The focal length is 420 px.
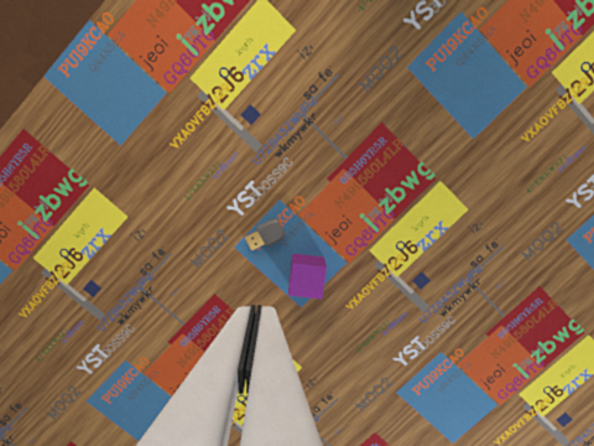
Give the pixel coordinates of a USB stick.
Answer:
(266,234)

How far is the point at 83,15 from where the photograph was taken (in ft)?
3.331

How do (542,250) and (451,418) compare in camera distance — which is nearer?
(542,250)

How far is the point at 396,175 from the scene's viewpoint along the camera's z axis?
13.04 inches

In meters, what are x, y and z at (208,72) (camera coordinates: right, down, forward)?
(-0.066, -0.112, 0.314)

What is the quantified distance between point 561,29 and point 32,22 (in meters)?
1.145

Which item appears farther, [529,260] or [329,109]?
[529,260]

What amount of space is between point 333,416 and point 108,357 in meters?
0.204

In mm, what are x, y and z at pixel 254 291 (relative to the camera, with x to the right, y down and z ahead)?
(-36, 57, 350)

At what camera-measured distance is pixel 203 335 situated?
35.8 centimetres

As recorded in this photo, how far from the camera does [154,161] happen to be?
0.327 metres

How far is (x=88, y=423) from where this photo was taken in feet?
1.228

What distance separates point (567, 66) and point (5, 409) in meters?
0.542

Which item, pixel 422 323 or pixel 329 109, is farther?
pixel 422 323

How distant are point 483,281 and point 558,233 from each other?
0.072 metres

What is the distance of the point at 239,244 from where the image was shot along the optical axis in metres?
0.342

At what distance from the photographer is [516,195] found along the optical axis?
33.6 centimetres

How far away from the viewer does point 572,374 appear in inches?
14.57

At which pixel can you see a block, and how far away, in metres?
(307, 276), 0.320 metres
